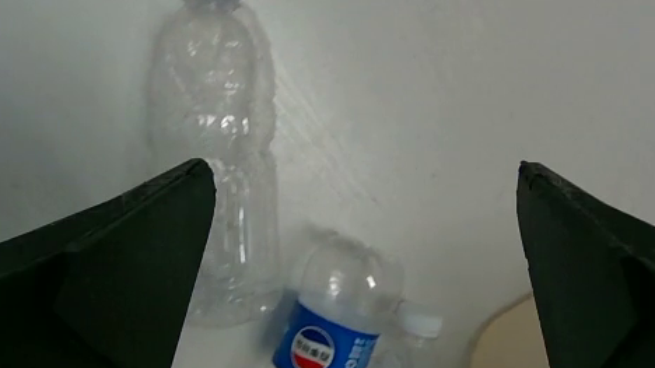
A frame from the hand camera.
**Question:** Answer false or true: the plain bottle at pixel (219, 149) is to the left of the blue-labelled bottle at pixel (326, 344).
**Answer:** true

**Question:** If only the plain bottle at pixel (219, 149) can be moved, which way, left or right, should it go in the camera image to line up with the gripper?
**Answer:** right

